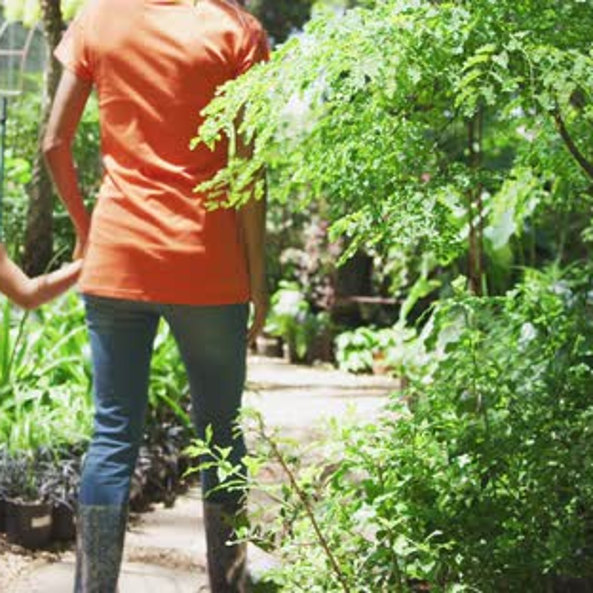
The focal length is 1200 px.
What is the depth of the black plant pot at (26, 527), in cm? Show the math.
Edges: (29, 501), (29, 549)
Physical span ≈ 15.1 cm
Span in the image = 549 − 501 = 48 px
Depth = focal length × physical span / span in the image = 1200 × 15.1 / 48 = 377.5 cm
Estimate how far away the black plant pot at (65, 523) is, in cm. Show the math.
Edges: (63, 503), (63, 542)
Physical span ≈ 12.8 cm
Span in the image = 542 − 503 = 39 px
Depth = focal length × physical span / span in the image = 1200 × 12.8 / 39 = 393.8 cm
